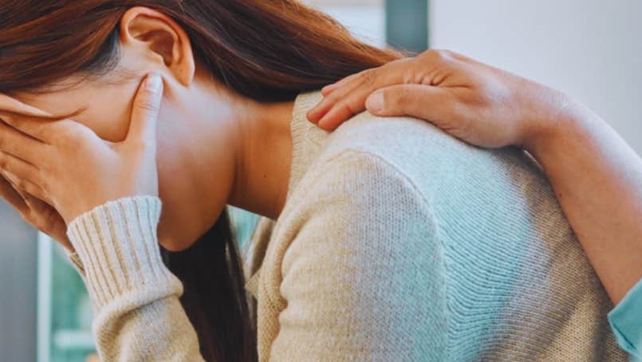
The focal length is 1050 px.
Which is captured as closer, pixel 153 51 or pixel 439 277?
pixel 439 277

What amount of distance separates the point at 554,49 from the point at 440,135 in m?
2.02

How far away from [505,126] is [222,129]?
319 mm

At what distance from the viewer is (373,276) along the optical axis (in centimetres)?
75

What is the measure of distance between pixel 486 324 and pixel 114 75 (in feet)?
1.47

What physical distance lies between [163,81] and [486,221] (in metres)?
0.38

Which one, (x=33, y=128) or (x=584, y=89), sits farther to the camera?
(x=584, y=89)

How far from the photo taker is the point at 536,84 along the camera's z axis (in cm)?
95

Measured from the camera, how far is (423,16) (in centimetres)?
304

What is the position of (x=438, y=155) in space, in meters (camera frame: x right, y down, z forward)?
(0.09, -0.02, 0.85)

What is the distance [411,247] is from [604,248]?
9.0 inches

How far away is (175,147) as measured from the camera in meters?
1.06

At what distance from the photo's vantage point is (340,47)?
1108 millimetres

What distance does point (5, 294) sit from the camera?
123 inches

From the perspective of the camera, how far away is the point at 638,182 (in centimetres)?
94

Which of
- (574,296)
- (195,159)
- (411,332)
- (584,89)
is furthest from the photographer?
(584,89)

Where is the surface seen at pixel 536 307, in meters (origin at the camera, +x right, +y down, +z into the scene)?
(0.18, 0.11, 0.89)

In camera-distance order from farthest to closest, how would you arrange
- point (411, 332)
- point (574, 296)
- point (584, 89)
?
point (584, 89) → point (574, 296) → point (411, 332)

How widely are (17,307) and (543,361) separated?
8.13 feet

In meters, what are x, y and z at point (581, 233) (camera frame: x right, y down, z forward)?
(0.23, 0.05, 0.92)

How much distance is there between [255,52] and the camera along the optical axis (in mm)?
1107

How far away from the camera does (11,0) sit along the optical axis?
3.28 ft
